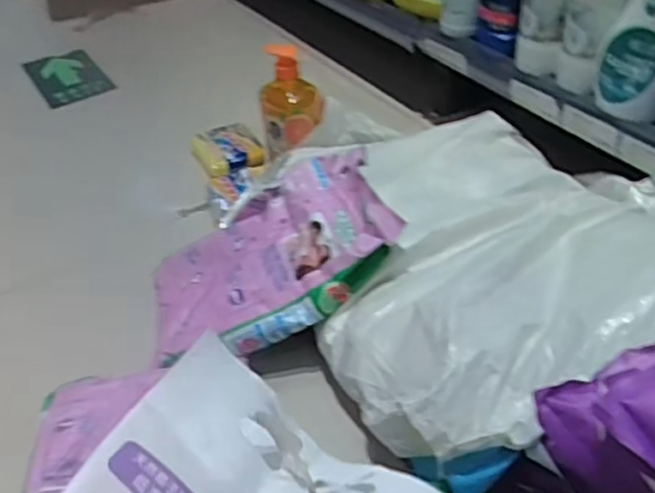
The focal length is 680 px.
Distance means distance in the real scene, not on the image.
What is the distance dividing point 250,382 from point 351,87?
113.2 cm

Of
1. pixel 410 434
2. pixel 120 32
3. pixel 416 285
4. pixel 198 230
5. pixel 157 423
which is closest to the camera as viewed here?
pixel 157 423

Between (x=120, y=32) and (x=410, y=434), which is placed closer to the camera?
(x=410, y=434)

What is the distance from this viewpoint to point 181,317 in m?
0.836

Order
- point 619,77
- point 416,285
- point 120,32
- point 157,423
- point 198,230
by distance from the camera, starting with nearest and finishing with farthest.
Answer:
point 157,423 < point 416,285 < point 619,77 < point 198,230 < point 120,32

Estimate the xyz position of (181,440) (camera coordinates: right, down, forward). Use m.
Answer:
(-0.074, 0.098, 0.341)

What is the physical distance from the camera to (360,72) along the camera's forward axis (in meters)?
1.444

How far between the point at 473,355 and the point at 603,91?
0.446m

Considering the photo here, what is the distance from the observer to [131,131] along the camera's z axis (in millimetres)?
1389

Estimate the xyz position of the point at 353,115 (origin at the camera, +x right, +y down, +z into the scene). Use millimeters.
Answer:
(39, -200, 1030)

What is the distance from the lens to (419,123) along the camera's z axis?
1.282 m

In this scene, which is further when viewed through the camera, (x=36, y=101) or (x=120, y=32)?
(x=120, y=32)

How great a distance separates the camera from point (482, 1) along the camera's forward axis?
3.271 feet

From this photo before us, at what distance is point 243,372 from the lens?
15.11 inches

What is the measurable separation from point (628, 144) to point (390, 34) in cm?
51.7

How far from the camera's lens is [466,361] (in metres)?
0.628

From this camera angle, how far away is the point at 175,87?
1.443 m

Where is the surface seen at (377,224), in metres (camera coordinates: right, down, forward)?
(0.057, -0.026, 0.775)

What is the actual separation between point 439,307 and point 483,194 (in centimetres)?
23.8

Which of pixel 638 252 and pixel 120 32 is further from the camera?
pixel 120 32

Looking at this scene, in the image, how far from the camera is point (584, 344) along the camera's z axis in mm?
605

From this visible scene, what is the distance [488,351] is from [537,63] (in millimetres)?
510

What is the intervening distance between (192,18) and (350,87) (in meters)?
0.493
